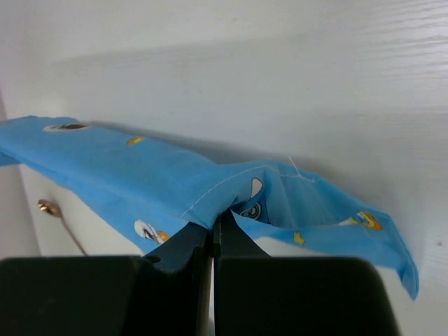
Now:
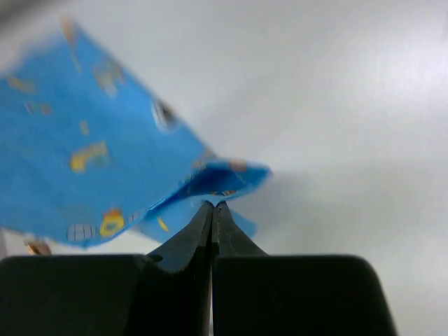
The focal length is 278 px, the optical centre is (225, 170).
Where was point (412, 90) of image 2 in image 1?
out of view
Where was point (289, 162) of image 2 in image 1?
[284, 149]
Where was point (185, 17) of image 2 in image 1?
out of view
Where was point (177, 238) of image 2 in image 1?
on the gripper
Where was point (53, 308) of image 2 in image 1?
on the gripper
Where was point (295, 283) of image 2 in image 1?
on the gripper
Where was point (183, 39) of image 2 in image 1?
out of view
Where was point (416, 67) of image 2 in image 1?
out of view
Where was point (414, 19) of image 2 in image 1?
out of view
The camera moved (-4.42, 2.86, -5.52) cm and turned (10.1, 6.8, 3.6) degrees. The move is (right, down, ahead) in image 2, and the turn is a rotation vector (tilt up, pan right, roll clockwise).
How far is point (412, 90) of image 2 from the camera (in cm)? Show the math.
Same point in image 1: out of view, so can't triangulate
Estimated depth ≈ 22.7 cm
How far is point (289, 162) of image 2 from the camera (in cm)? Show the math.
Same point in image 1: (284, 149)
Lens distortion: small
Corrected for the turn = (284, 149) rotated by (-10.1, -6.8, -3.6) degrees = (250, 196)
Disparity in x = 250 - 289 = -39 px
Pixels from centre = 250 - 225 = 25 px
Depth = (focal length · move right - pixels from centre · move ahead) / disparity = (278 · (-4.42) - 25 · (-5.52)) / (-39) = (-1228.76 - (-138)) / (-39) = -1090.76 / (-39) = 28.0 cm
